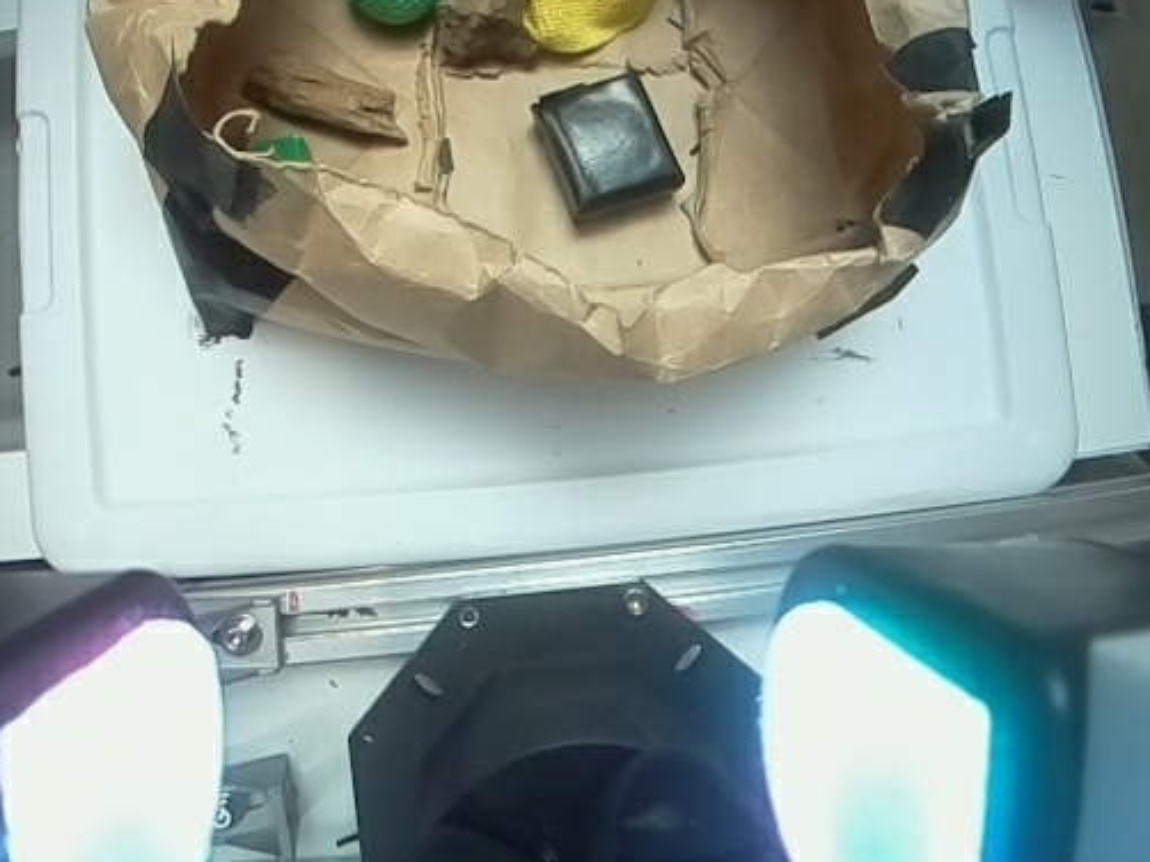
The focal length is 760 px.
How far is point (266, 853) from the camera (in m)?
0.26
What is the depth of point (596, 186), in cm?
26.5
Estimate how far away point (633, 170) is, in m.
0.27
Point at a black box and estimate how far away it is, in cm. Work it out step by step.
Pixel: (610, 143)
Edge pixels: (585, 86), (631, 206)
Span in the image = sqrt((631 - 585)^2 + (206 - 86)^2) = 129 px
True span: about 4.6 cm
Distance = focal length * true span / span in the image = 760 * 4.6 / 129 = 27.1 cm
